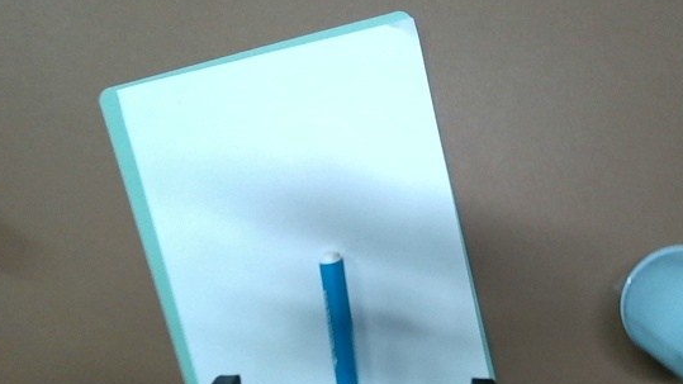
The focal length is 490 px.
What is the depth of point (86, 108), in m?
0.340
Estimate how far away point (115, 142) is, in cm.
34.2
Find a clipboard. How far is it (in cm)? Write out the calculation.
Position in the image: (237, 192)
Endpoints: (160, 299), (459, 221)
Size in pixels = √((459 − 160)² + (299 − 221)²) = 309 px
Actual size ≈ 22.3 cm
Depth = focal length × actual size ÷ size in pixels = 490 × 22.3 ÷ 309 = 35.4 cm
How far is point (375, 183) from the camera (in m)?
0.340
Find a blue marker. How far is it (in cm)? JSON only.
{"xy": [338, 344], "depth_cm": 34.2}
